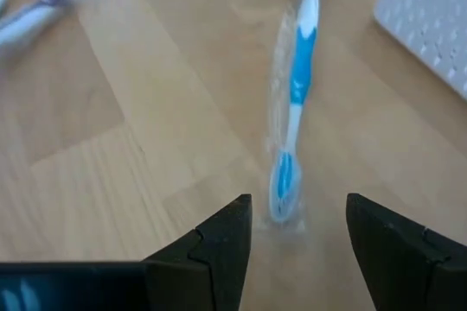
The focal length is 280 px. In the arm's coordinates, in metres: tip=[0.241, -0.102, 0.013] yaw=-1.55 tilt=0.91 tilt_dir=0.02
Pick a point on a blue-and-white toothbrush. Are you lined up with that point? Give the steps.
Blue-and-white toothbrush: pixel (285, 172)
Going straight down, the gripper lands at: (296, 218)
Error right in the image ≈ -0.004 m
Error up in the image ≈ 0.022 m
Image right, in the arm's axes = (cos(yaw), sin(yaw)) = (cos(-1.55), sin(-1.55)) = (0.021, -1.000)
Image up, in the arm's axes = (-sin(yaw), cos(yaw)) = (1.000, 0.021)
Move = error right · image right + error up · image up = -0.004 · (0.021, -1.000) + 0.022 · (1.000, 0.021) = (0.022, 0.004) m
New position = tip + move = (0.241, -0.102) + (0.022, 0.004) = (0.263, -0.098) m
Length of the move = √(0.022² + 0.004²) = 0.022 m
Lined up (within 0.02 m)? 0.022 ≥ 0.02, so no
